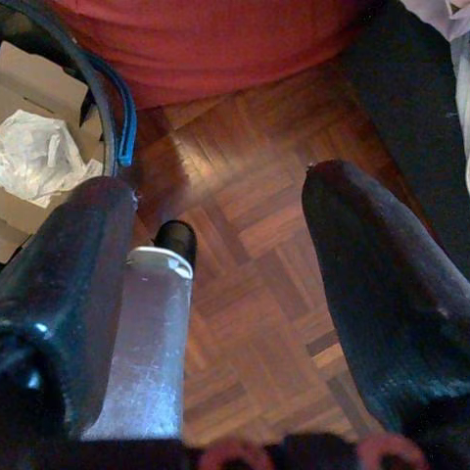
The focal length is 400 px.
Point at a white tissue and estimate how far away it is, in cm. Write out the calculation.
Pixel: (27, 156)
Endpoints: (9, 192), (40, 117)
Apparent size = sqrt((40 - 9)^2 + (192 - 117)^2) = 81 px
Physical size: about 10.7 cm
Distance = focal length * physical size / apparent size = 400 * 10.7 / 81 = 52.8 cm
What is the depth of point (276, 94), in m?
0.611
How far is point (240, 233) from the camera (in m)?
0.640
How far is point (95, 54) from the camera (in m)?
0.420
